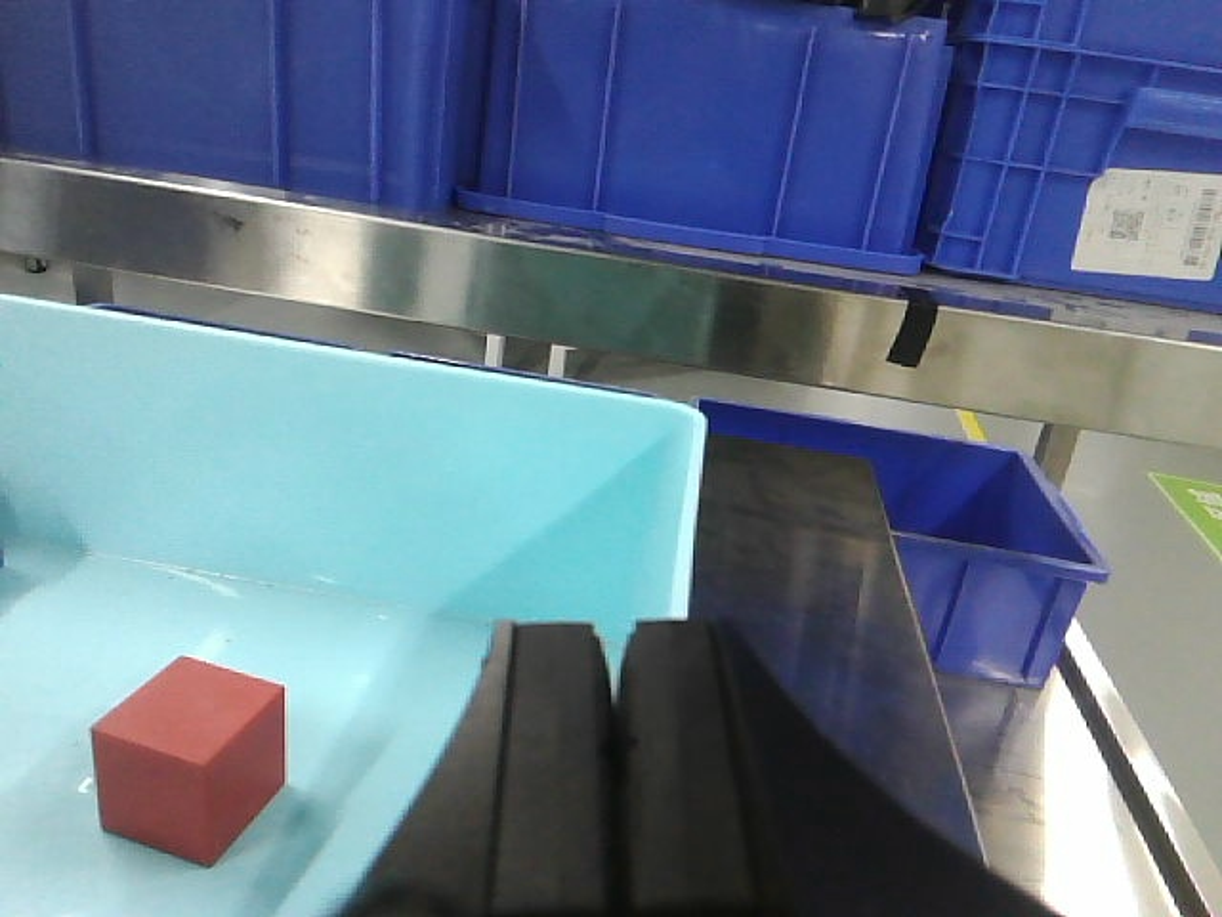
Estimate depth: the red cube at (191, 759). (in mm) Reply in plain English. The camera is 235 mm from the red cube at (191, 759).
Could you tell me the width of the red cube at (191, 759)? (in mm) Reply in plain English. I'd say 55 mm.
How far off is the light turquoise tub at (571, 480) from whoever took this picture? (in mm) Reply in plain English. About 339 mm.
